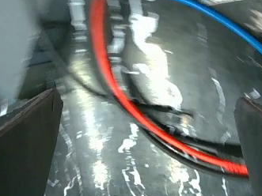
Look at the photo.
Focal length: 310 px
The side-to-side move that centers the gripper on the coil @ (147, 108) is 0.001 meters to the right.
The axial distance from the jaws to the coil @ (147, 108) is 0.087 meters.
